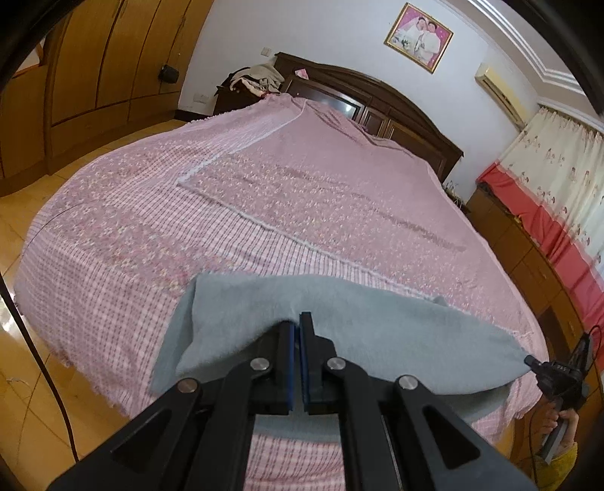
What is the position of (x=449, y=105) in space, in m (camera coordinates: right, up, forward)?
(1.550, 1.493, 1.522)

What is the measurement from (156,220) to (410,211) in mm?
660

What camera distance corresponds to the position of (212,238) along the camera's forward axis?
10.51 inches

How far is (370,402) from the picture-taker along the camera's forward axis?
0.054 metres

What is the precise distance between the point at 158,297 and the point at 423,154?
2405 mm

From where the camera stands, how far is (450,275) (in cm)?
45.5

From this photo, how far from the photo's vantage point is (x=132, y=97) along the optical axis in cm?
113.5

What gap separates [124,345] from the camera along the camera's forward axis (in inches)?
6.79

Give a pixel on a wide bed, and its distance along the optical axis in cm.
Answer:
(264, 196), 37.5 cm

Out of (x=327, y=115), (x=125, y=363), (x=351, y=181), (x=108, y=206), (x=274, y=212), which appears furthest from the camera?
(x=327, y=115)

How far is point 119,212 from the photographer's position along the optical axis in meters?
0.228

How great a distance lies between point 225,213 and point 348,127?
1.552 meters

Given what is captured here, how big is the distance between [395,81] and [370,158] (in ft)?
4.292

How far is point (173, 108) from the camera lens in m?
1.750

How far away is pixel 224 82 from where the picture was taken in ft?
5.337

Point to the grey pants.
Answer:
(378, 340)

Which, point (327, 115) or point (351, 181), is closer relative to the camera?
point (351, 181)

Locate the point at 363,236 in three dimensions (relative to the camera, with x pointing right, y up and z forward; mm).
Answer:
(128, 37, 406)

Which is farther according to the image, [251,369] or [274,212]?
[274,212]
